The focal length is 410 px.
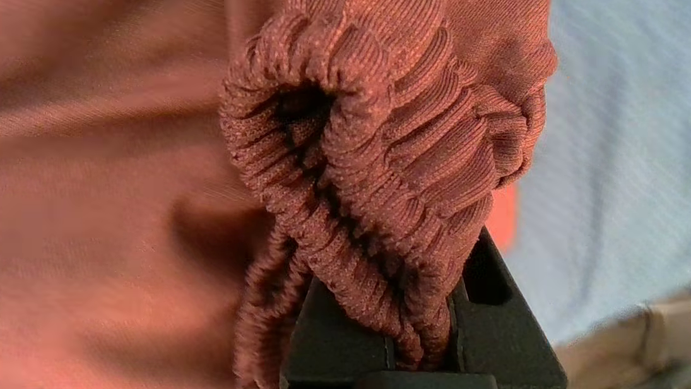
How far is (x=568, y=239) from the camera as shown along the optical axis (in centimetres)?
26.8

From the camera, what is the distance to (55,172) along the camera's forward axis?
0.133 meters

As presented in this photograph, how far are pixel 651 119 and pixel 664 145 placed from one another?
0.028 m

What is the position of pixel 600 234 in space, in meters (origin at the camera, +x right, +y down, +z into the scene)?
(0.182, 0.029, 0.281)

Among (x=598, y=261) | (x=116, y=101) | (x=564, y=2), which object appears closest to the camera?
(x=116, y=101)

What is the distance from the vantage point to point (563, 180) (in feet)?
0.836

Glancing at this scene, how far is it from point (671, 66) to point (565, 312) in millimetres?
175

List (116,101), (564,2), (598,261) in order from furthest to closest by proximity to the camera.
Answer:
(598,261), (564,2), (116,101)

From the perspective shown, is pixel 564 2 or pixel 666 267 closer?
pixel 564 2

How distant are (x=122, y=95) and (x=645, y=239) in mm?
351

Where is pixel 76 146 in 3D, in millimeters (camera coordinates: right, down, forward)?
(-86, -16, 134)

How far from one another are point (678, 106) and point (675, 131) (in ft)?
0.059

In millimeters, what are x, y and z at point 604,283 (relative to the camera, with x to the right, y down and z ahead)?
(192, 66, 292)

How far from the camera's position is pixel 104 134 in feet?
0.444

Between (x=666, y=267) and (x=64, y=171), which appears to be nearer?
(x=64, y=171)

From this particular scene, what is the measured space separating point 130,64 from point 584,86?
0.237 meters

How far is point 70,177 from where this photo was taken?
134 millimetres

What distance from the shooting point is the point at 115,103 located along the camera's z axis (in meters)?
0.132

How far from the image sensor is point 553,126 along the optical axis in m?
0.238

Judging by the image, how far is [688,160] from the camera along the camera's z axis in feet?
0.939

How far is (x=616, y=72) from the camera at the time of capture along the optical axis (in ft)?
0.784

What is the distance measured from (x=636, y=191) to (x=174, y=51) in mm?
307

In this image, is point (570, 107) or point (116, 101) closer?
point (116, 101)
